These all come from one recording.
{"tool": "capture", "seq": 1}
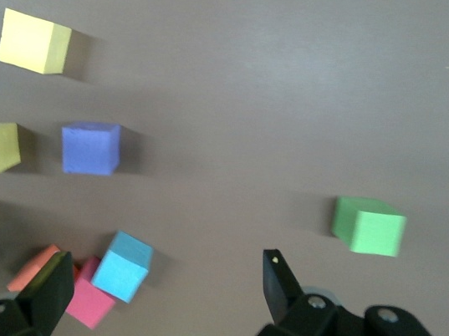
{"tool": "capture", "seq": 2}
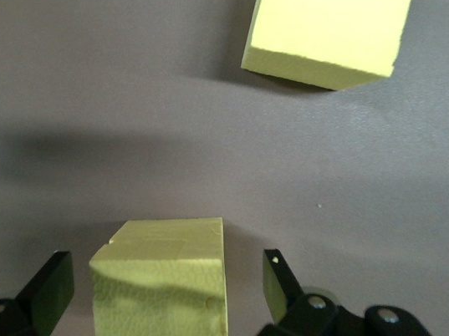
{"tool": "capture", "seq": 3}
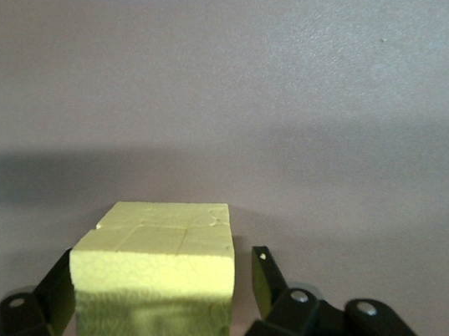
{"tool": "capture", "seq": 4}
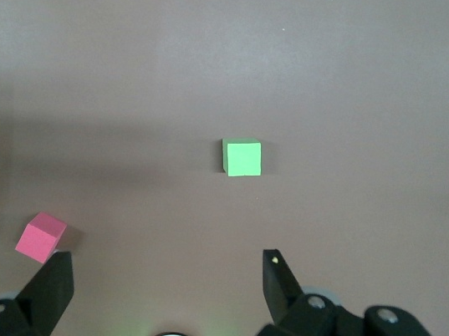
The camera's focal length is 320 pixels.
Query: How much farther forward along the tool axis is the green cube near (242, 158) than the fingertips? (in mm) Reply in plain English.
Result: Projected onto the approach axis, the distance from the fingertips to the green cube near (242, 158) comes to 408 mm.
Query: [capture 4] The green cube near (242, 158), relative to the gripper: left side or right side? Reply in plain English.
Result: Relative to my fingers, the green cube near (242, 158) is on my right.
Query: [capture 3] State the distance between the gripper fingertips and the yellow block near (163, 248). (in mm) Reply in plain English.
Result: The gap from the gripper tips to the yellow block near (163, 248) is around 55 mm.
